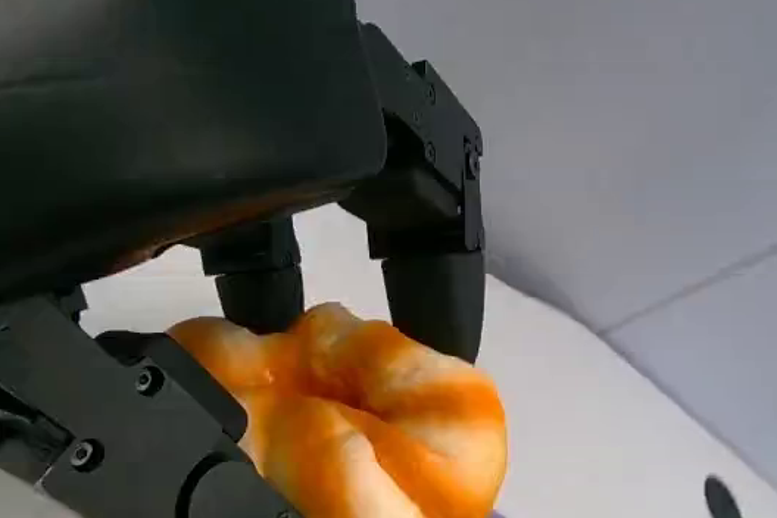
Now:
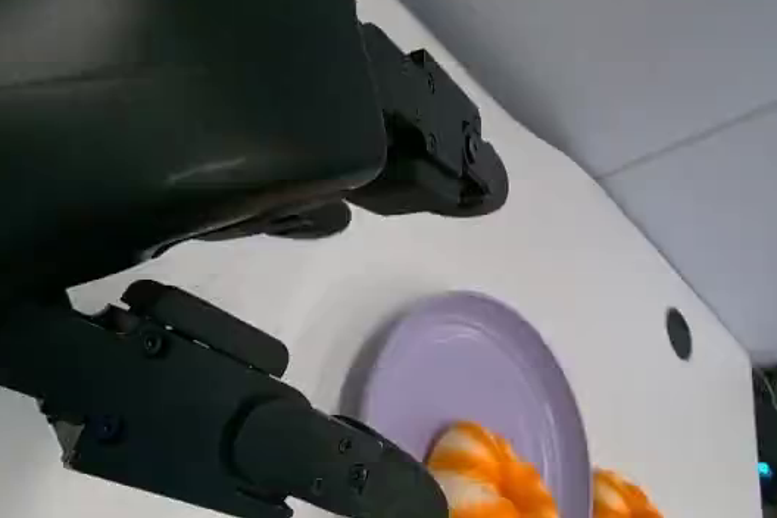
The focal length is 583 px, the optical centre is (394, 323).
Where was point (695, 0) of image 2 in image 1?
[667, 147]
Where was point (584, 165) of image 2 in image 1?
[582, 319]
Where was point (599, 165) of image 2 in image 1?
[599, 318]
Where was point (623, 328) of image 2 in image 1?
[646, 506]
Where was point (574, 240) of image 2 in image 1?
[573, 405]
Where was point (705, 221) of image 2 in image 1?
[731, 371]
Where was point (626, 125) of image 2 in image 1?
[619, 276]
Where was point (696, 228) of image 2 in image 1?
[723, 380]
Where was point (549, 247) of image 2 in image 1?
[541, 417]
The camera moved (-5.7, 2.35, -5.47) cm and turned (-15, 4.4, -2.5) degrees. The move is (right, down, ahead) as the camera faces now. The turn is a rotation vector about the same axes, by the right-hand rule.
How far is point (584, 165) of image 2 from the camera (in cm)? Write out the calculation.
Match in image 1: (582, 319)
Lens distortion: small
With the camera's turn undone = (582, 319) rotated by (15, -4.4, 2.5) degrees = (542, 172)
Shift in x = 542 - 584 = -42 px
Pixels from centre = 542 - 394 = 148 px
Depth = (focal length * move right - pixels from centre * move ahead) / shift = (583 * (-5.7) - 148 * (-5.47)) / (-42) = (-3323.1 - (-809.56)) / (-42) = -2513.54 / (-42) = 59.8 cm
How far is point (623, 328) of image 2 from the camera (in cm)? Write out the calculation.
Match in image 1: (646, 506)
Lens distortion: small
With the camera's turn undone = (646, 506) rotated by (15, -4.4, 2.5) degrees = (580, 354)
Shift in x = 580 - 623 = -43 px
Pixels from centre = 580 - 394 = 186 px
Depth = (focal length * move right - pixels from centre * move ahead) / shift = (583 * (-5.7) - 186 * (-5.47)) / (-43) = (-3323.1 - (-1017.42)) / (-43) = -2305.68 / (-43) = 53.6 cm
